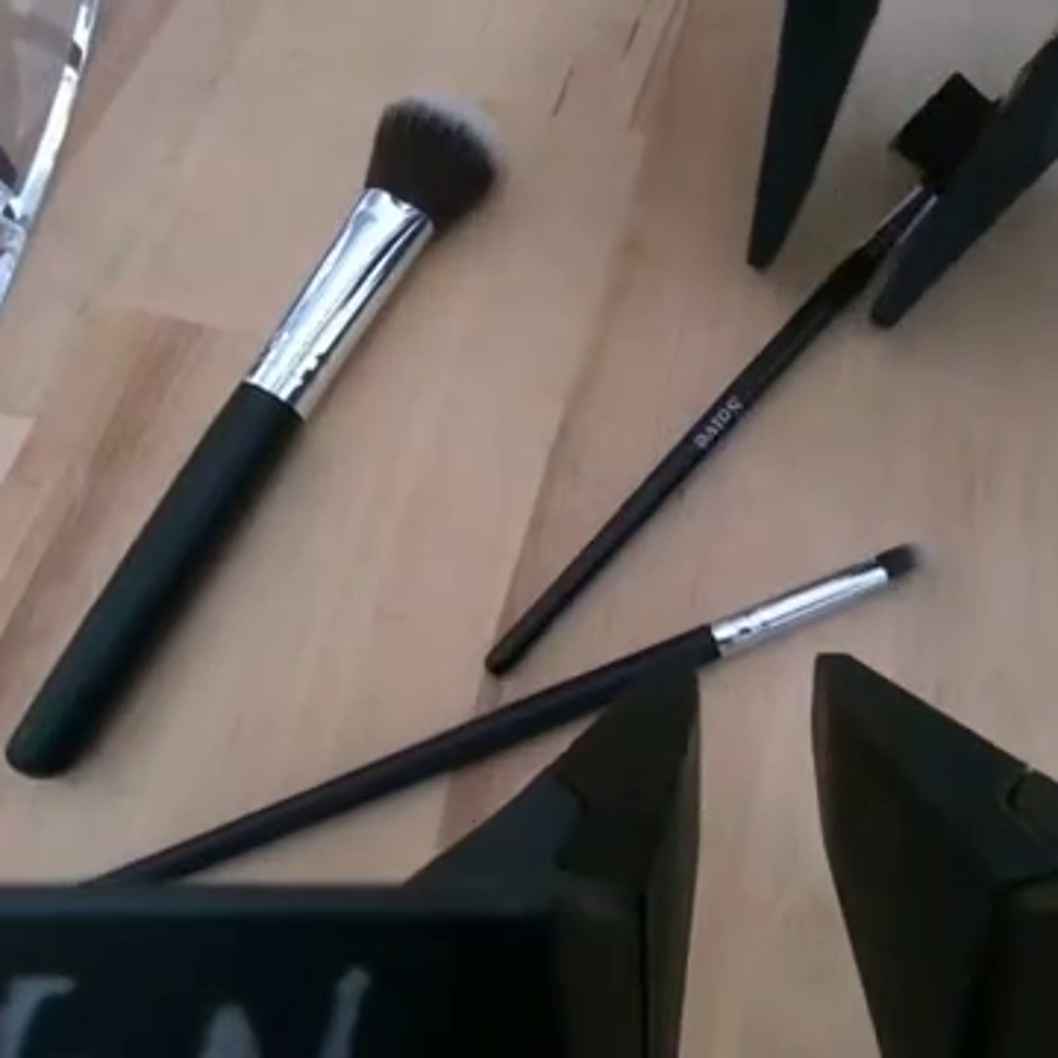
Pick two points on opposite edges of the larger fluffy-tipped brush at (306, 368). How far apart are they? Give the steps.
Physical span: about 13.5 cm
Endpoints: (69, 766), (463, 107)
Span in pixels = sqrt((463 - 69)^2 + (766 - 107)^2) = 768 px
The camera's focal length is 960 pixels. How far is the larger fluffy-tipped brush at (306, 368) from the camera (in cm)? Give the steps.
Depth = focal length * physical span / span in pixels = 960 * 13.5 / 768 = 16.9 cm
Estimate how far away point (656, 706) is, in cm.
9.0
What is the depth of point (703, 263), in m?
0.184
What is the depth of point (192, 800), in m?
0.143
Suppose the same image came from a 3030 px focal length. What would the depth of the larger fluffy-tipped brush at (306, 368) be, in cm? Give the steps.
Depth = focal length * physical span / span in pixels = 3030 * 13.5 / 768 = 53.3 cm
